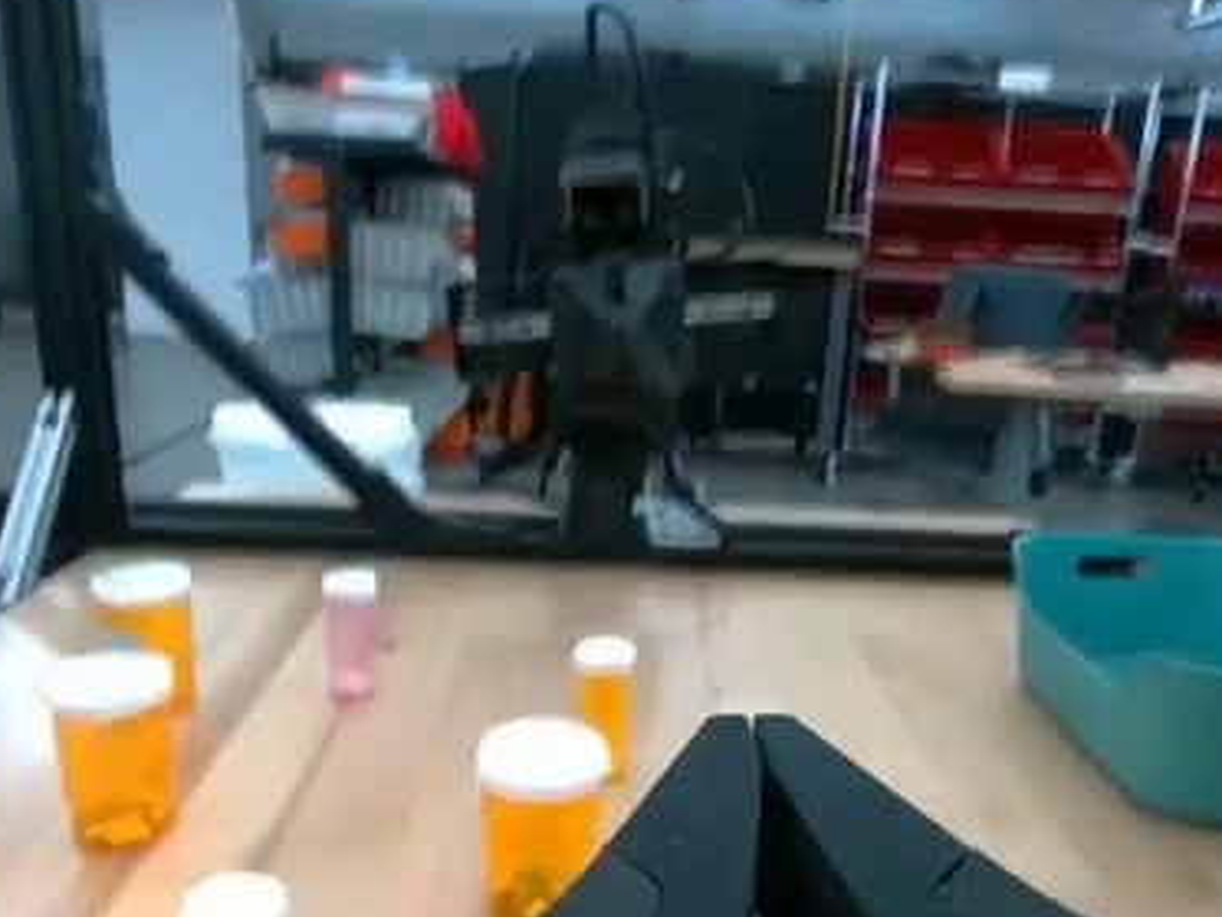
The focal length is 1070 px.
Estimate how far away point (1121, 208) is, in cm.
373.4
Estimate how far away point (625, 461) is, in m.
0.747
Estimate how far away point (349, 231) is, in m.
2.511
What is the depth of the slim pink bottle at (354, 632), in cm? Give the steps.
Real span ≈ 6.7 cm
Endpoints: (349, 569), (360, 696)
Span in the image = √((360 - 349)² + (696 - 569)²) = 127 px
Distance from the camera = focal length · real span / span in the image = 1070 · 6.7 / 127 = 56.4 cm
